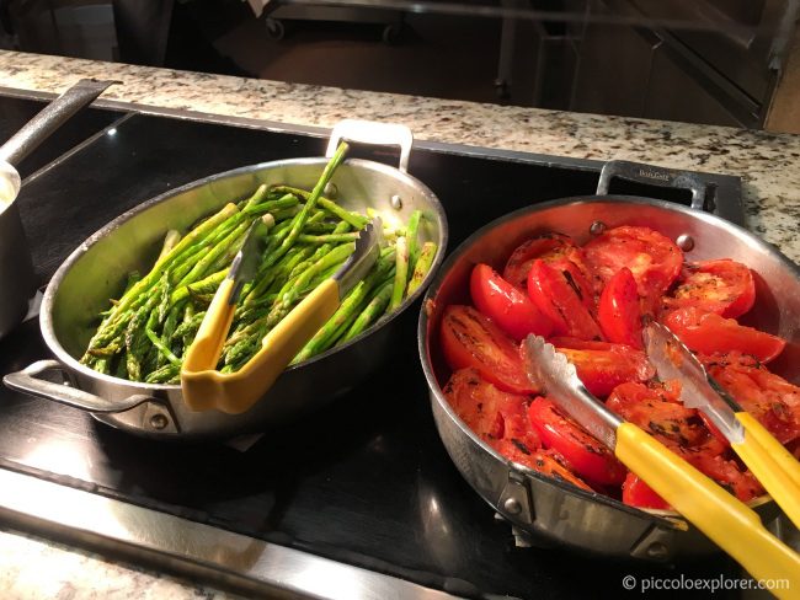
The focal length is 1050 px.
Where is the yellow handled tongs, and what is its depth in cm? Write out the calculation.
Position in the image: (277, 338)
Opposite edges: (184, 400), (380, 223)
Apparent size = sqrt((380 - 184)^2 + (400 - 223)^2) = 264 px
True size ≈ 18.0 cm
Distance = focal length * true size / apparent size = 1050 * 18.0 / 264 = 71.6 cm
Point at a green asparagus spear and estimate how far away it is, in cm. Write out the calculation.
Position in the image: (400, 273)
Opposite edges: (394, 309), (404, 237)
Apparent size = sqrt((404 - 394)^2 + (309 - 237)^2) = 73 px
True size ≈ 6.1 cm
Distance = focal length * true size / apparent size = 1050 * 6.1 / 73 = 87.7 cm
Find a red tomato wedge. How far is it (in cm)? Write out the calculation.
Position in the image: (721, 335)
Opposite edges: (662, 317), (782, 351)
Apparent size = sqrt((782 - 662)^2 + (351 - 317)^2) = 125 px
True size ≈ 9.1 cm
Distance = focal length * true size / apparent size = 1050 * 9.1 / 125 = 76.4 cm
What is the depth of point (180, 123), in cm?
117.8
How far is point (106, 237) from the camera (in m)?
0.892
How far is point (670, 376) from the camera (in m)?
0.706
